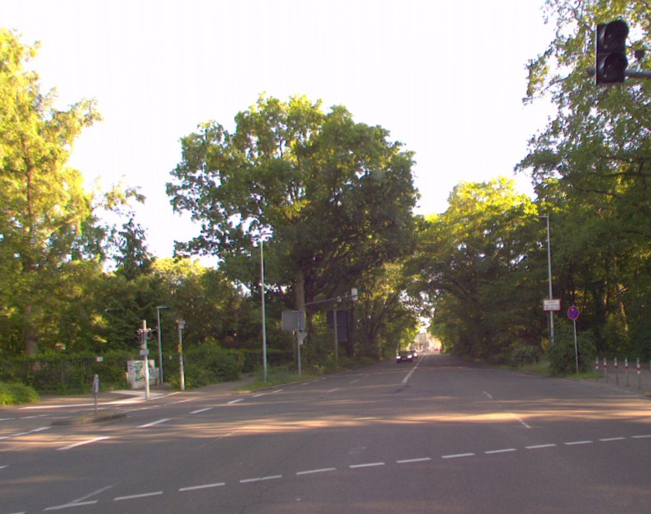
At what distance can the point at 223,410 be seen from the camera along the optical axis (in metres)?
17.7

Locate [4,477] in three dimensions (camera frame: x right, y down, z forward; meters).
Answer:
(-4.84, 3.40, 9.04)

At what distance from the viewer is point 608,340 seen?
3935cm

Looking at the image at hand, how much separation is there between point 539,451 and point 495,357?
37583mm

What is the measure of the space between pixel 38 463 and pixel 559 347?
835 inches

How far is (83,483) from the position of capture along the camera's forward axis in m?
7.94

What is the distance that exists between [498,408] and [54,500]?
31.2 ft

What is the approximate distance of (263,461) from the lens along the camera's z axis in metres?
8.22

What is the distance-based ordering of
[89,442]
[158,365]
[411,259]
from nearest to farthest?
[89,442], [158,365], [411,259]

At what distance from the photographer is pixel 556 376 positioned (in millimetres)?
25035

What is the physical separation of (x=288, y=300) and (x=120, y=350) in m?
13.1

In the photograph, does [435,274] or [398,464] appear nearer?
[398,464]

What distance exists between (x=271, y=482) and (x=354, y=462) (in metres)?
1.30

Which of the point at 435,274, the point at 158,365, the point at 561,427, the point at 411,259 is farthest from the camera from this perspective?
the point at 411,259

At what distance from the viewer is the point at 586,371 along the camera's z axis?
77.9 ft

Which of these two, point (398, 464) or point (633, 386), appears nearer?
point (398, 464)

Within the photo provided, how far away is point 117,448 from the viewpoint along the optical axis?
11.1 meters

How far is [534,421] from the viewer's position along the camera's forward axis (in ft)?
34.2

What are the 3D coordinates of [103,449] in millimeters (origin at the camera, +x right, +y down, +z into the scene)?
(-4205, 3728, 11152)

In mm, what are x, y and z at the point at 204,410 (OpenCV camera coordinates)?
(-3751, 4874, 18075)

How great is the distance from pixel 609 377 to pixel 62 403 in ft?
77.2

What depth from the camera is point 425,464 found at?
23.1 ft

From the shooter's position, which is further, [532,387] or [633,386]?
[532,387]
